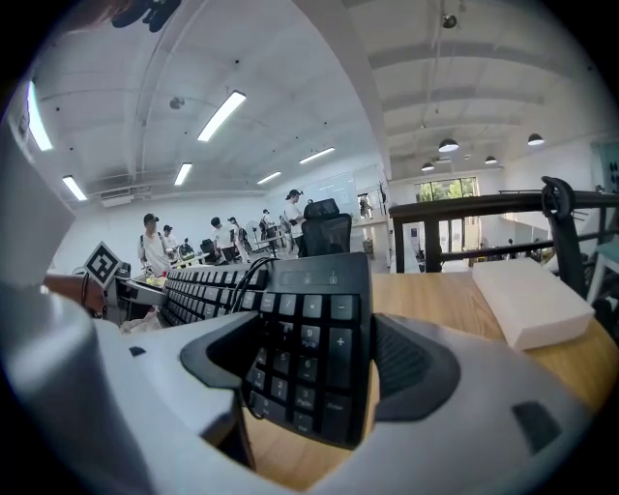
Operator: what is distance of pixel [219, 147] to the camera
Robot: ~125.5 inches
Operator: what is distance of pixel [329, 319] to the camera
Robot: ~3.8 inches
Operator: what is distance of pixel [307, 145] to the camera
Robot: ~179.1 inches
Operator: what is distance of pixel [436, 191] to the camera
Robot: ~212.7 inches
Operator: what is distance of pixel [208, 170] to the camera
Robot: ~159.1 inches
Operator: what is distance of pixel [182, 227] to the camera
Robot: ~145.2 inches
